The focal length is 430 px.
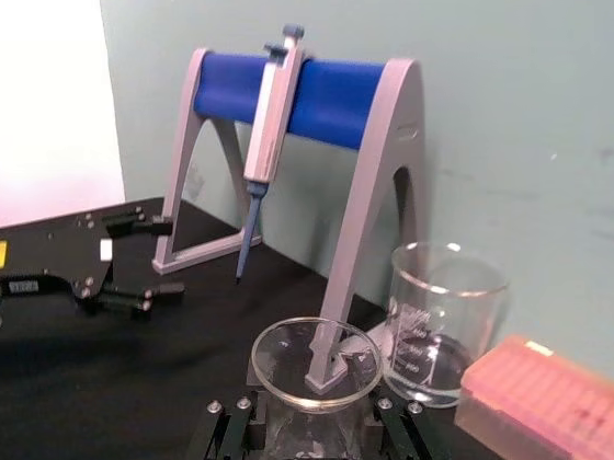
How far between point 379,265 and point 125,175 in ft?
2.51

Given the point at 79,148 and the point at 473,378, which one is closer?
the point at 473,378

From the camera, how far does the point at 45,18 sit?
33.15 inches

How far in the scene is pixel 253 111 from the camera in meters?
0.43

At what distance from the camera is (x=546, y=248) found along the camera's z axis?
0.36 meters

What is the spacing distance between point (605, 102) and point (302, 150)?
32.8 centimetres

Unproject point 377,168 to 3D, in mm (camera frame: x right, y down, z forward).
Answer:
(53, -47, 328)

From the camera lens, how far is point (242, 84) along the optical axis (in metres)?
0.44

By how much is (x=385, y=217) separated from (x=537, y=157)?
0.17 metres

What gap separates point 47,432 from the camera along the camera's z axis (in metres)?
0.32

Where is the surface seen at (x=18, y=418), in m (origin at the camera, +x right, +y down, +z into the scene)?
(-0.227, 0.148, 0.326)

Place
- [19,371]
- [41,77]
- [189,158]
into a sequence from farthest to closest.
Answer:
1. [41,77]
2. [189,158]
3. [19,371]

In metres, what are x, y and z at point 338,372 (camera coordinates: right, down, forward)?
(0.012, 0.054, 0.163)

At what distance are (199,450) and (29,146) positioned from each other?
3.261 feet

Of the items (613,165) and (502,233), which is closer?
(613,165)

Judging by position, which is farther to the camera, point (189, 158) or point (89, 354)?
point (189, 158)

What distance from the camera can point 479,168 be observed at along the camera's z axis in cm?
39.0

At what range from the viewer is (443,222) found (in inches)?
16.88

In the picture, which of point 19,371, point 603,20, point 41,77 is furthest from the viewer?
point 41,77

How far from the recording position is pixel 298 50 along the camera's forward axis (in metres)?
0.37

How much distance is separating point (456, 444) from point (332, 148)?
0.33 m

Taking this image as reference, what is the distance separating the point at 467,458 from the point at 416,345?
0.09 m

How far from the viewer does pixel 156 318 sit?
1.517 feet
